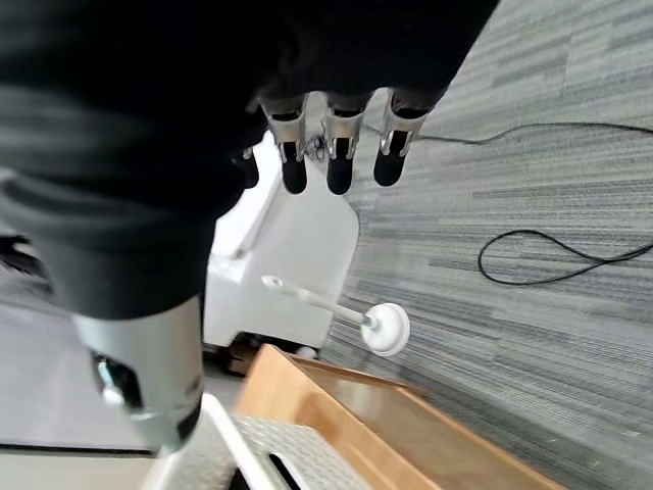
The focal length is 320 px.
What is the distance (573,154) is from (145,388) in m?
0.917

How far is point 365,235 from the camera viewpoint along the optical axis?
1.065 meters

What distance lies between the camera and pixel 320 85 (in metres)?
0.077

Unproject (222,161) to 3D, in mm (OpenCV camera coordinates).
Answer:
(-17, -19, 62)

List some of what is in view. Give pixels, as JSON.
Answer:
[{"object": "stand", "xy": [347, 413]}]

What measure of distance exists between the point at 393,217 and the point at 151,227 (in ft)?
3.288

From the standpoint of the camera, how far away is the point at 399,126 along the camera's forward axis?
0.134 metres

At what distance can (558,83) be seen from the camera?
0.788 metres

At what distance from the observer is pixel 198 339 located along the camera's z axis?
0.087m

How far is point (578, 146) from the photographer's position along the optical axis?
704mm

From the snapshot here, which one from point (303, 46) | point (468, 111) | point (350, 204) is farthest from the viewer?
point (350, 204)

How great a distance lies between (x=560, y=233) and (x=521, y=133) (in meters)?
0.292

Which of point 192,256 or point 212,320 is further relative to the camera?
point 212,320

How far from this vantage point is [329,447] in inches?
13.84

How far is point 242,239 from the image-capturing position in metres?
0.797

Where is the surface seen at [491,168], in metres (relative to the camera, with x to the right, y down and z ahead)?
(0.465, -0.236, 0.835)

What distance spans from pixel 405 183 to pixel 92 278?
3.483 ft

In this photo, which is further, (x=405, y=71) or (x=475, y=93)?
(x=475, y=93)
